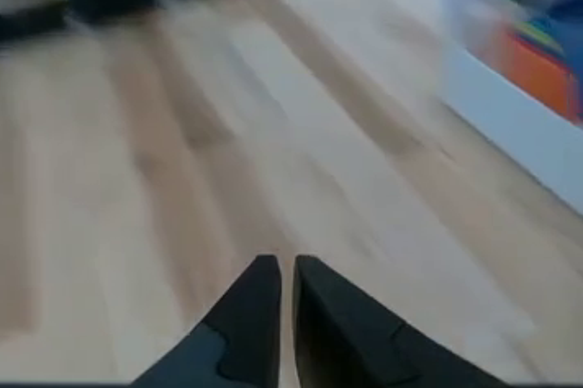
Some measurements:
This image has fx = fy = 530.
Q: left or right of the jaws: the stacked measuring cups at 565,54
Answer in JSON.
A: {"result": "right"}
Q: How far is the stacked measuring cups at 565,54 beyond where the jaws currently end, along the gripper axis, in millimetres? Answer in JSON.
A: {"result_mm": 241}
